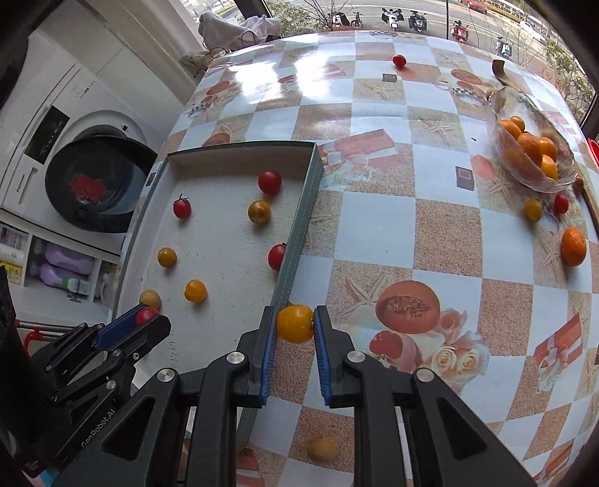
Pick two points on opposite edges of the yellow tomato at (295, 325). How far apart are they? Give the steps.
Real size: about 2.1 cm
Endpoints: (295, 304), (295, 343)
Size in the image = 343 - 304 = 39 px
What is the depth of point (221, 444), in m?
0.040
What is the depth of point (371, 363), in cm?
7.3
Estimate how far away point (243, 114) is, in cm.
27.9
